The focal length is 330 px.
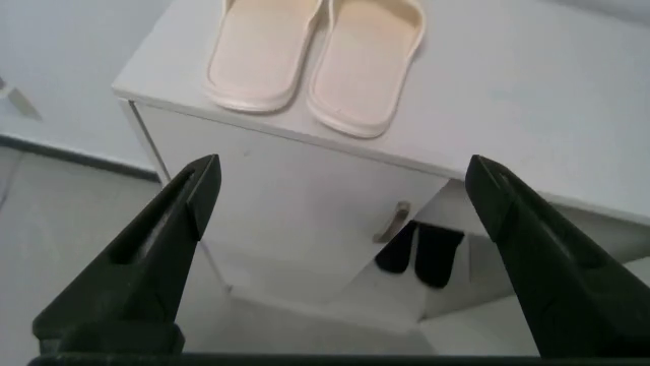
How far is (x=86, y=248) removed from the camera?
2.725ft

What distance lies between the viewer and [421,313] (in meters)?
0.775

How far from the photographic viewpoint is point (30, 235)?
2.727ft

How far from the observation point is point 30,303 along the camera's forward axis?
2.512ft

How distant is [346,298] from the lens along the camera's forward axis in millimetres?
790

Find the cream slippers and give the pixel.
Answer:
(355, 71)
